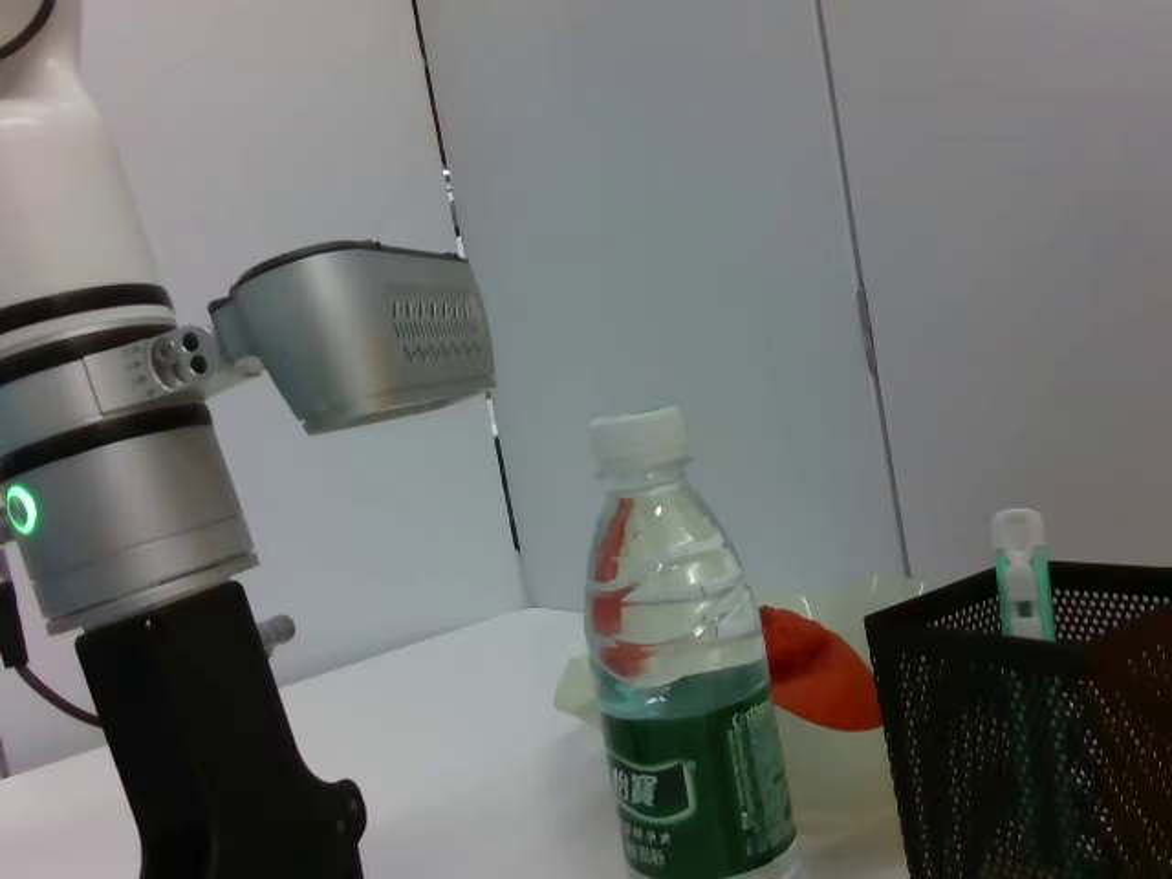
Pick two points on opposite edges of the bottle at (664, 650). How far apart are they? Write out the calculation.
Actual size: about 5.8 cm
Edge pixels: (589, 663), (763, 635)
Apparent size = sqrt((763 - 589)^2 + (663 - 635)^2) = 176 px
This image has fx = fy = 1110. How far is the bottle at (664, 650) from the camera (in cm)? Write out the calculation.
Depth = focal length * actual size / apparent size = 1110 * 5.8 / 176 = 36.6 cm
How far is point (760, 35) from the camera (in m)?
0.634
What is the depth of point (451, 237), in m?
0.913
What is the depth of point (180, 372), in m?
0.309
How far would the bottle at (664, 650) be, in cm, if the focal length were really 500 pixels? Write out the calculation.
Depth = focal length * actual size / apparent size = 500 * 5.8 / 176 = 16.5 cm
